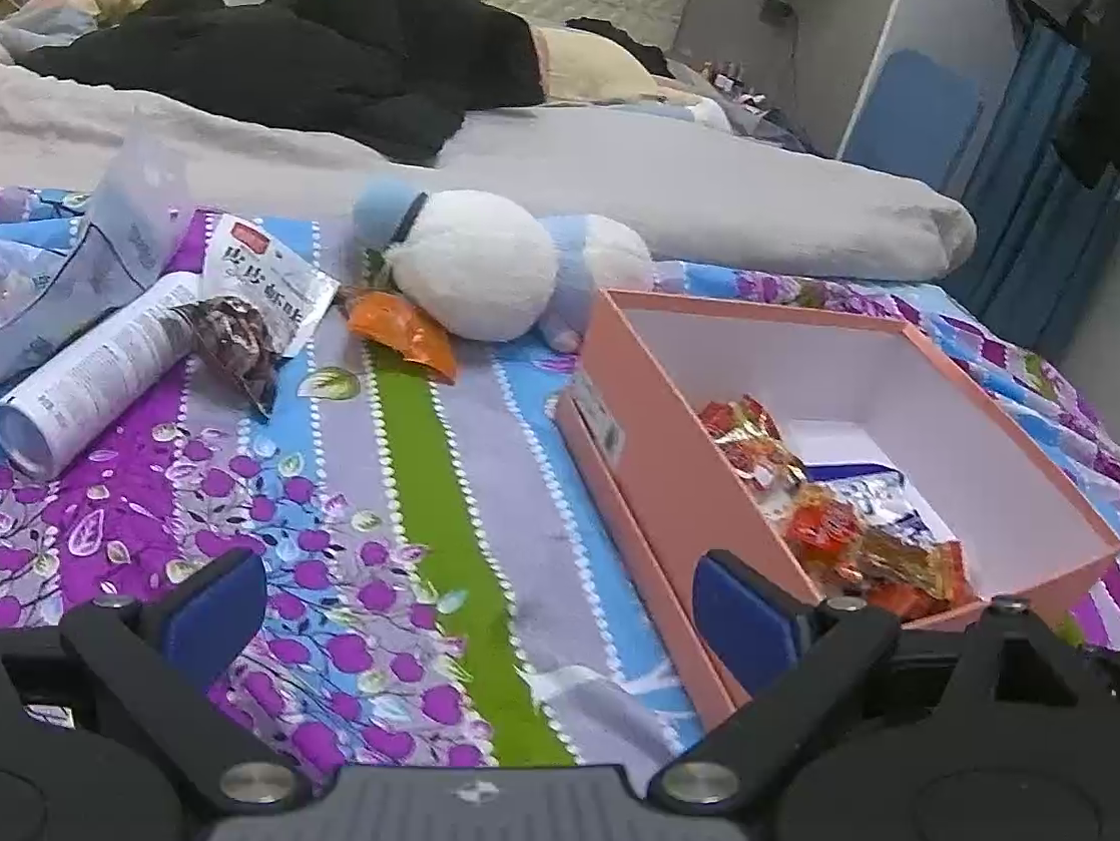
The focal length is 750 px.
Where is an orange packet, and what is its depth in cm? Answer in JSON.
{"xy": [406, 335], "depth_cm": 58.7}
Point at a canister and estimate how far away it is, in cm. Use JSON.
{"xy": [93, 373], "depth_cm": 43.3}
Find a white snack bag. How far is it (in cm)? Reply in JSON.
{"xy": [268, 288], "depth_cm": 58.0}
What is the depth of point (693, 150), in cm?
104.8
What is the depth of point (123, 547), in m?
0.364
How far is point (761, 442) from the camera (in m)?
0.569
